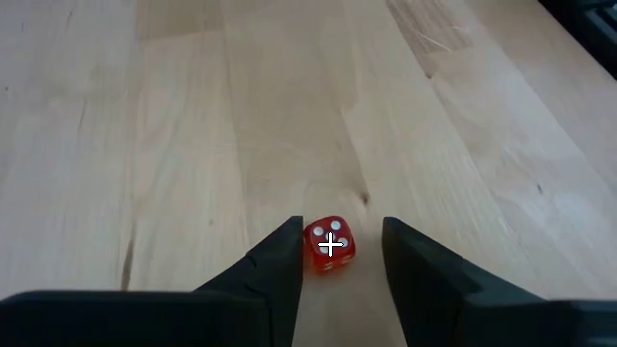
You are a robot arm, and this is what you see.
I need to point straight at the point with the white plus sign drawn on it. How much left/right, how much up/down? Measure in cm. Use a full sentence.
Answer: The end effector points straight at the point with the white plus sign drawn on it after shifting 0.3 centimetres to the left and 0.7 centimetres down.
